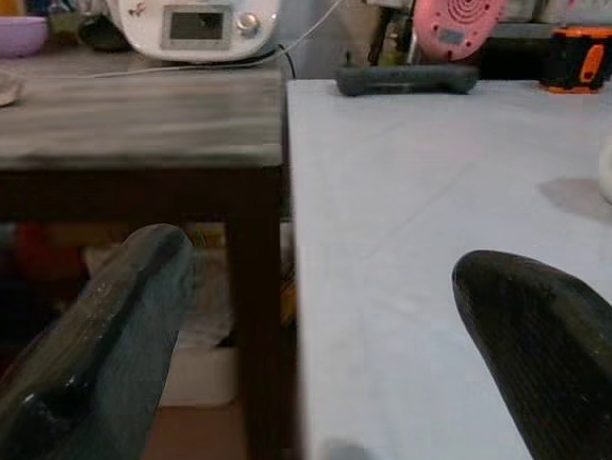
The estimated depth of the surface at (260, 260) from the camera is 20.0 inches.
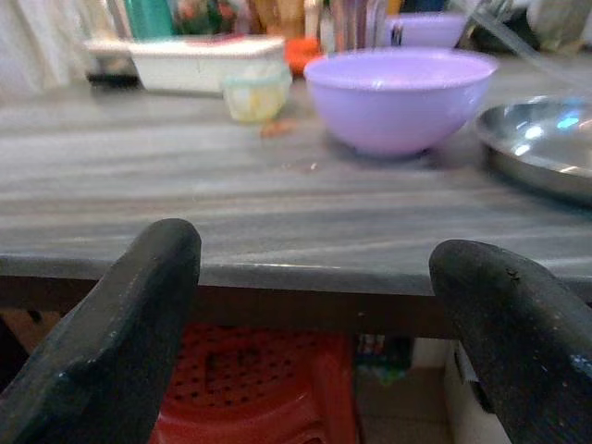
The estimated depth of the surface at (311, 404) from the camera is 18.3 inches.
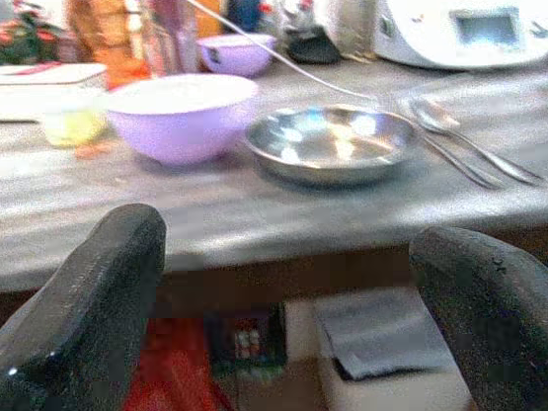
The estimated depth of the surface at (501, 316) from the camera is 2.8 inches.
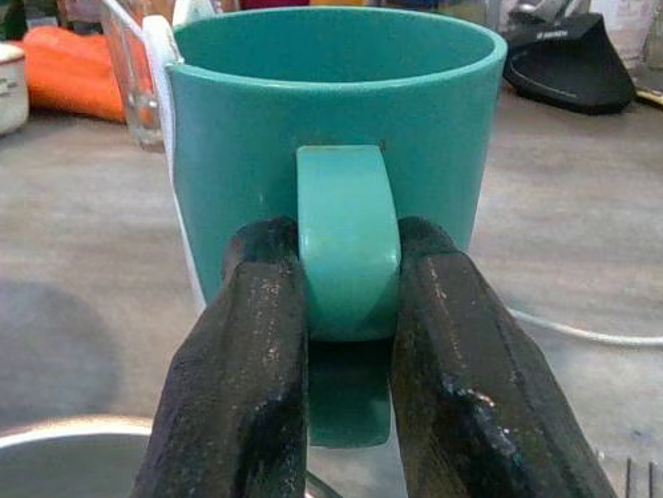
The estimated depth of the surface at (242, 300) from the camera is 2.7 inches.
